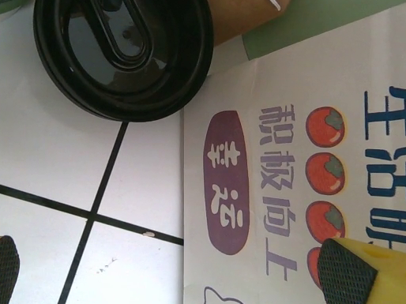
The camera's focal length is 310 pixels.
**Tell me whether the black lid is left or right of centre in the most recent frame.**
left

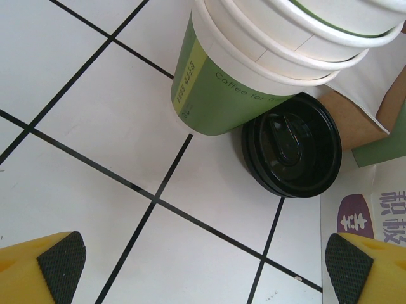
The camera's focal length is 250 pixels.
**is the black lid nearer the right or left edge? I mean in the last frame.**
right

